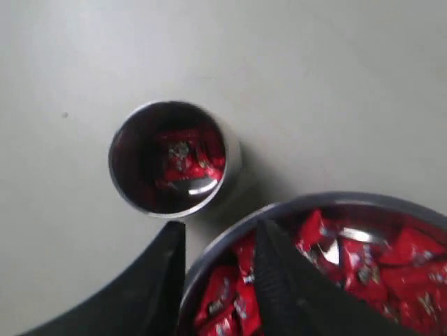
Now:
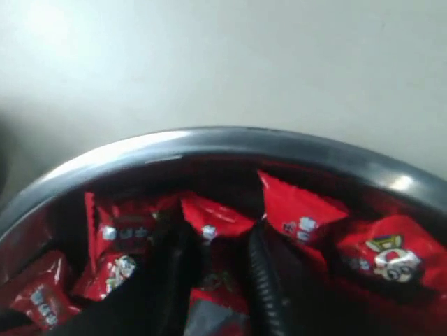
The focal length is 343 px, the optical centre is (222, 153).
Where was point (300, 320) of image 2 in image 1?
on the gripper
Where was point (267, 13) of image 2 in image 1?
[417, 151]
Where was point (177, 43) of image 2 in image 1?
[365, 147]
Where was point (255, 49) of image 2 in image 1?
[406, 165]
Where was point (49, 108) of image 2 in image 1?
[276, 153]
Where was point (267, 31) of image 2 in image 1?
[414, 159]
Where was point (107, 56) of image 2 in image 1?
[322, 138]
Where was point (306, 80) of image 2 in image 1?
[427, 188]
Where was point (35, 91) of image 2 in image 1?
[270, 141]
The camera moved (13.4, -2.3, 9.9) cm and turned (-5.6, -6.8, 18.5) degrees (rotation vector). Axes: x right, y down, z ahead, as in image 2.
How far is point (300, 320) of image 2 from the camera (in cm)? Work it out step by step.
In image 1: it moves with the camera, so can't triangulate
Depth by eye ≈ 6.8 cm
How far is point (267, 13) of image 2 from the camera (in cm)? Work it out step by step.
In image 1: (417, 151)
Lens distortion: small
Corrected for the turn = (417, 151) rotated by (5.6, 6.8, -18.5) degrees = (460, 42)
Disparity in x = 460 - 267 = 193 px
Pixels from centre = 460 - 222 = 238 px
Depth = (focal length · move right - pixels from centre · move ahead) / disparity = (343 · 13.4 - 238 · 9.9) / 193 = (4596.2 - 2356.2) / 193 = 2240 / 193 = 11.6 cm
